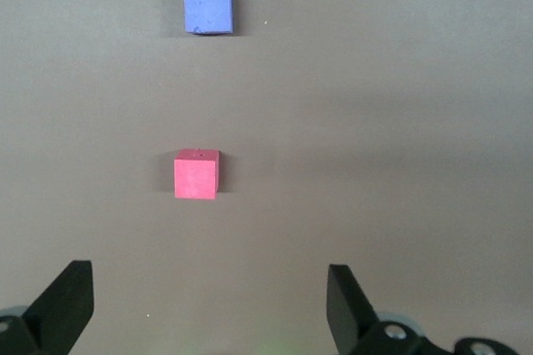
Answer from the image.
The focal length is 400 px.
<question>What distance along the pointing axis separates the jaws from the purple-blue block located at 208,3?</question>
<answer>381 mm</answer>
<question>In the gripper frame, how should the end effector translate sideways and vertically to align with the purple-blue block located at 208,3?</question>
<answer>Left: 27 mm / up: 205 mm</answer>
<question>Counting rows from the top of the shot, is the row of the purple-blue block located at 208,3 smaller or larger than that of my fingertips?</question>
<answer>Smaller</answer>
